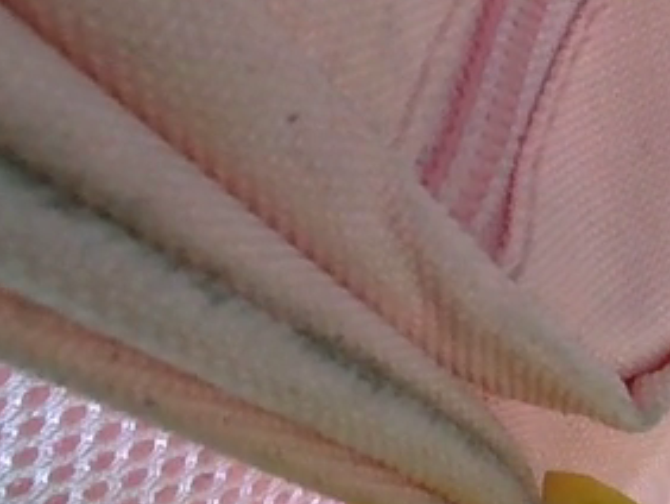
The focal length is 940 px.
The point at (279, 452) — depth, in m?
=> Roughly 0.073 m
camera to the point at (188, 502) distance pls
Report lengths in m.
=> Roughly 0.099 m
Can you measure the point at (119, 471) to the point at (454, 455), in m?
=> Roughly 0.035 m
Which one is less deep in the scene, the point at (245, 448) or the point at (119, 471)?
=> The point at (245, 448)
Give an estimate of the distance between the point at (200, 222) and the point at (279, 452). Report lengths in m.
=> Roughly 0.019 m
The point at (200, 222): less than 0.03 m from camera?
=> No
